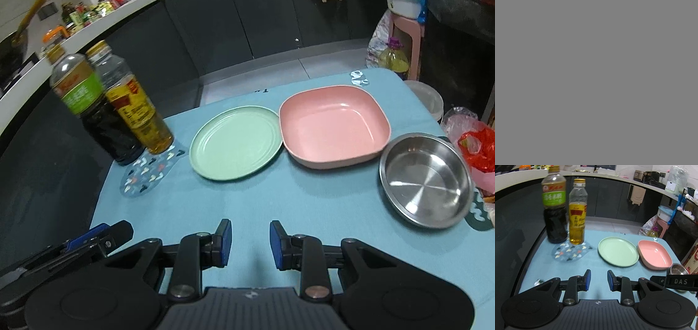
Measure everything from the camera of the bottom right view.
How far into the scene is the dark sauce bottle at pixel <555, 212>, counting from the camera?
10.2 inches
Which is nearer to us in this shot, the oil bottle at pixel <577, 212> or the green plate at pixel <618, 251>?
The oil bottle
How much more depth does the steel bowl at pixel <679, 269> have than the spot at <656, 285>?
7.9 inches
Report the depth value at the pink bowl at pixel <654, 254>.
13.1 inches
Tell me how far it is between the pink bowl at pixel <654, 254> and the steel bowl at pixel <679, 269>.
4.8 inches
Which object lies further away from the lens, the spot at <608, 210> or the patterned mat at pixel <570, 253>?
The spot at <608, 210>
